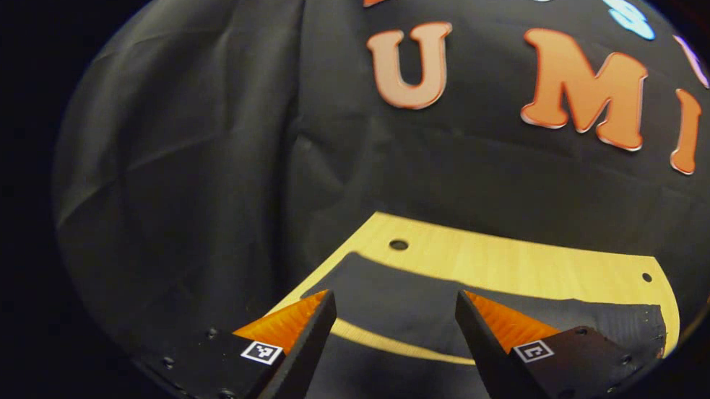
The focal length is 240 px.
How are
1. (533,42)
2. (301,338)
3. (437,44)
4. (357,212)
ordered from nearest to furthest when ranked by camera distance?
(301,338), (533,42), (437,44), (357,212)

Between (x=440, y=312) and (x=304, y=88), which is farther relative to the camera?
(x=304, y=88)

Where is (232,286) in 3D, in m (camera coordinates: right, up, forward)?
(-0.481, -0.366, 0.736)

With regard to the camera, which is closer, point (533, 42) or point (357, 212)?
point (533, 42)

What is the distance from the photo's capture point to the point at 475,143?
1.685 ft

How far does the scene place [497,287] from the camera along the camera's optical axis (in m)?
0.399

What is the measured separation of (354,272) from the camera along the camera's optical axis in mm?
500

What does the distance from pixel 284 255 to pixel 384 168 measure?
0.575m

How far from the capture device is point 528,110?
0.388 metres

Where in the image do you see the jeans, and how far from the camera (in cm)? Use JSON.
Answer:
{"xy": [395, 307], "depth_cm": 39.1}

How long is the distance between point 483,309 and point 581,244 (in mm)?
716

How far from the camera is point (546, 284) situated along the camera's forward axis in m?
0.365

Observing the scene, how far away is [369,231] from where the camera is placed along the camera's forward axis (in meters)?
0.667

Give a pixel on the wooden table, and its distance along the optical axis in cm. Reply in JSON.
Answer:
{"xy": [511, 260], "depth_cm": 47.9}

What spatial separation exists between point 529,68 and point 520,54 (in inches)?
1.83

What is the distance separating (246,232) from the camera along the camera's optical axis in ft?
2.507

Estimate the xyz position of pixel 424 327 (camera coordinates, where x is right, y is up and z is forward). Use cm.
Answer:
(11.0, -25.7, 33.3)

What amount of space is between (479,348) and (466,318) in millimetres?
29

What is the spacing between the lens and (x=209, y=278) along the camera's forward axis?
0.672 meters
